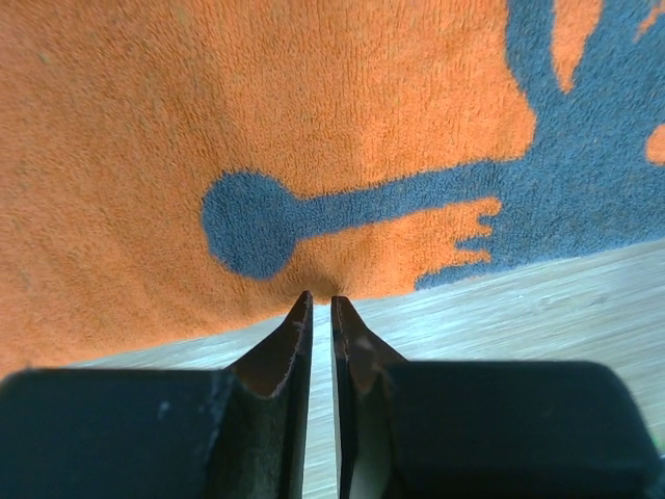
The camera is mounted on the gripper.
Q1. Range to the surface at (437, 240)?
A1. 14.7 cm

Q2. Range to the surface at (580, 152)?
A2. 14.0 cm

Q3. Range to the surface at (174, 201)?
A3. 12.6 cm

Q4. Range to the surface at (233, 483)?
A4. 3.9 cm

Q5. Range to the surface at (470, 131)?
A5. 12.8 cm

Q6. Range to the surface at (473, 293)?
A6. 18.4 cm

